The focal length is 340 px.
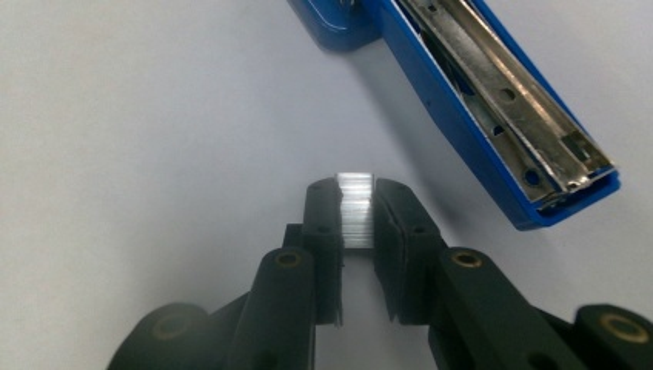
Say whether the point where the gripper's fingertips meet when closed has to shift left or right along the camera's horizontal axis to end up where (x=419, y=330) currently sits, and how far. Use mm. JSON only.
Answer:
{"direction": "right", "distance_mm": 20}

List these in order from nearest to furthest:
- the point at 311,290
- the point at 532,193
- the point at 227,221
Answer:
the point at 311,290 < the point at 532,193 < the point at 227,221

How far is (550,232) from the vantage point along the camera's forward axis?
0.110 m

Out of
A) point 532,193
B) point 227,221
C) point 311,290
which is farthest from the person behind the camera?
point 227,221

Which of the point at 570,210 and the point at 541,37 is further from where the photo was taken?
the point at 541,37

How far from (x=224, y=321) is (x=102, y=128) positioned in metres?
0.100

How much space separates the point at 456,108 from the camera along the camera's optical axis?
3.39 inches

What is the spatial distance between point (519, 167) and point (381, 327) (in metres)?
0.062

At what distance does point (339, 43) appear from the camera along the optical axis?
0.121m

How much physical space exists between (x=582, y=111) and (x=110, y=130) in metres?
0.172

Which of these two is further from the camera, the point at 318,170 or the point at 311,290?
the point at 318,170

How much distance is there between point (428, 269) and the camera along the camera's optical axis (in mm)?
71

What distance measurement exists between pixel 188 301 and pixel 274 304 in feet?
0.217

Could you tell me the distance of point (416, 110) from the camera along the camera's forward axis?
120 millimetres

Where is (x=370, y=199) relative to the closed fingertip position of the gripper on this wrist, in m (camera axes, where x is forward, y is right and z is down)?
(-0.021, 0.003, -0.002)

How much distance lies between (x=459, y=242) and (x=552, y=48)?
0.083m

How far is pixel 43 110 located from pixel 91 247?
2.25 inches

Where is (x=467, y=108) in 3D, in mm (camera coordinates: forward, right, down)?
(86, 36, -19)

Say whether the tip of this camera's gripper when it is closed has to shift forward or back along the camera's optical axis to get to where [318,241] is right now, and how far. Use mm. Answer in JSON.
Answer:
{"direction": "back", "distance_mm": 41}

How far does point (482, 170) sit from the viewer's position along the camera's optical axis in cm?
8.8

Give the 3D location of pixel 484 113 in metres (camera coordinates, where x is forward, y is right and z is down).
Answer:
(0.085, 0.040, -0.018)

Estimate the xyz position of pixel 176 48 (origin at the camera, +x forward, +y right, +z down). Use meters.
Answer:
(0.129, -0.058, -0.053)

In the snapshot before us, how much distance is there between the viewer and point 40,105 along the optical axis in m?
0.125

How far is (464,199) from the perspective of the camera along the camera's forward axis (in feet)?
0.370

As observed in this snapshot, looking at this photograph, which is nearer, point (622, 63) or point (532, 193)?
point (532, 193)

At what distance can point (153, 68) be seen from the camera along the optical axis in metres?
0.127

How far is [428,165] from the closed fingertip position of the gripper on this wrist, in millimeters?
30
